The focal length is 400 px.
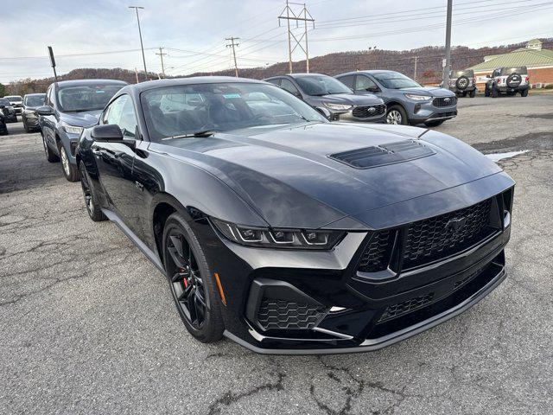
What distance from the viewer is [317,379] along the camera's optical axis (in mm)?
1999

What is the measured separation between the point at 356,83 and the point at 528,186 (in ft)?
23.2

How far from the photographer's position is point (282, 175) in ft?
6.47

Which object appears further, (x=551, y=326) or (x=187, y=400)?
(x=551, y=326)

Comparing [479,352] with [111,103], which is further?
[111,103]

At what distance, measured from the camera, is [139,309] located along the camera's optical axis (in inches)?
109

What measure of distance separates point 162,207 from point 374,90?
31.1ft

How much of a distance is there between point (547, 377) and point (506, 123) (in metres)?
10.3

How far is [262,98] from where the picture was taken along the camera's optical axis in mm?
3533

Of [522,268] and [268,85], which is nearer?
[522,268]

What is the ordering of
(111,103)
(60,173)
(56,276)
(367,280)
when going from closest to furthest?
(367,280) → (56,276) → (111,103) → (60,173)

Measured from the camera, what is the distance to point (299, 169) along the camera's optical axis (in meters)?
2.03

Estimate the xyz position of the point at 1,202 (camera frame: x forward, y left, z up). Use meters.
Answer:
(5.96, 4.08, 0.07)

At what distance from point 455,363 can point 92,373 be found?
1899 mm

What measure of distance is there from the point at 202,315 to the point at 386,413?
42.4 inches

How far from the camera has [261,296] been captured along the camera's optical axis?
5.77 ft

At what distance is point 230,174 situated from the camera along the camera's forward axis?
2.04 meters

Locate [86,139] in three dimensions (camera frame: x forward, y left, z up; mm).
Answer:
(4270, 2015, 721)

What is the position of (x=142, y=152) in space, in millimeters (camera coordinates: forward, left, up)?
(2793, 934, 381)

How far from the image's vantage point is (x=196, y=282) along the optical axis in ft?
7.36

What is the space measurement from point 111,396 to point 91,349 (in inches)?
19.1

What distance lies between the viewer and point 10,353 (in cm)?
237

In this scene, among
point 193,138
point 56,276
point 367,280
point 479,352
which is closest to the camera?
point 367,280
